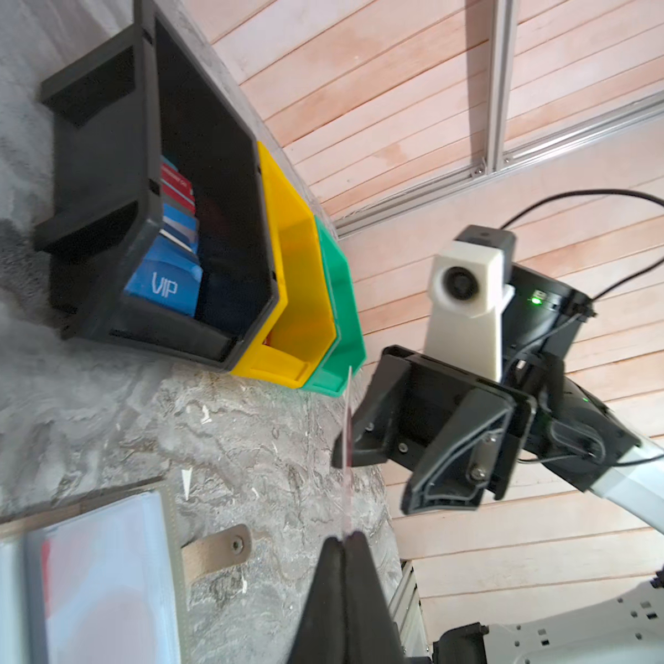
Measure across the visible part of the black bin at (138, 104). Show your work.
True size ≈ 14.1 cm
Edge pixels: (54, 203), (260, 173)
Size in pixels = sqrt((260 - 54)^2 + (203 - 173)^2) = 208 px
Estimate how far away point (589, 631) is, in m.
0.380
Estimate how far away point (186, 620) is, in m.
0.221
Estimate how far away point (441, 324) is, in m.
0.228
